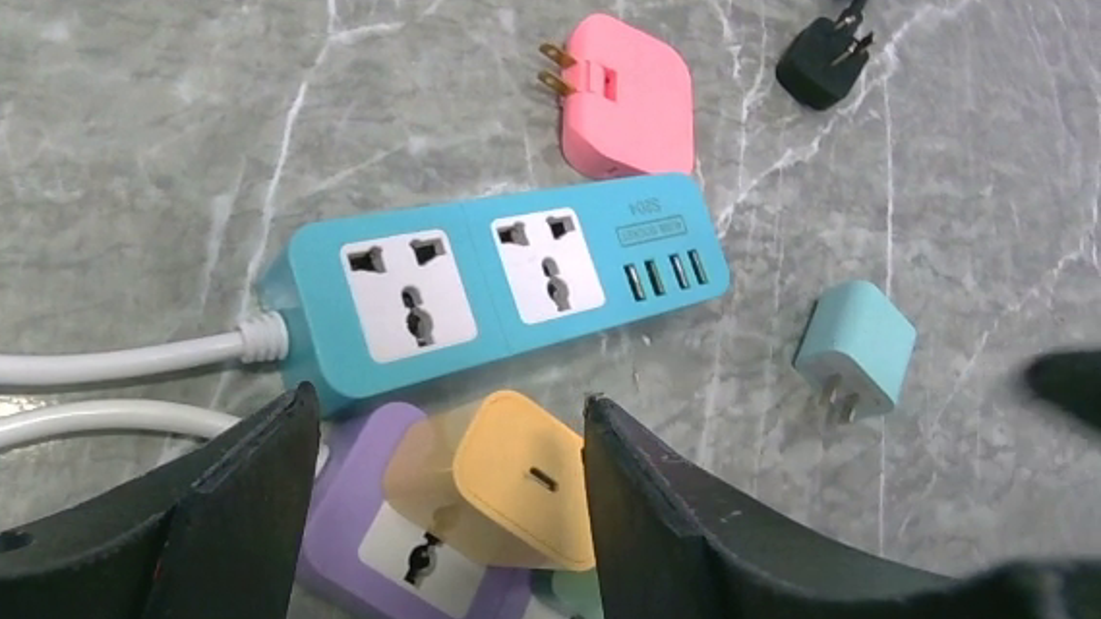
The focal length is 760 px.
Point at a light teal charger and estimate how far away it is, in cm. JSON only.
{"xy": [856, 349], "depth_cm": 30.5}
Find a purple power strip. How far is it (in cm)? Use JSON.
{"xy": [434, 577], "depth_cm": 19.1}
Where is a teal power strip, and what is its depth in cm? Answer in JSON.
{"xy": [502, 277], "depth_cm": 22.5}
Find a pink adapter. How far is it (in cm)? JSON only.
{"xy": [627, 93], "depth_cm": 29.5}
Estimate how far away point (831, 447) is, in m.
0.323
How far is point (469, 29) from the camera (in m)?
0.285
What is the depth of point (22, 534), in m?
0.079
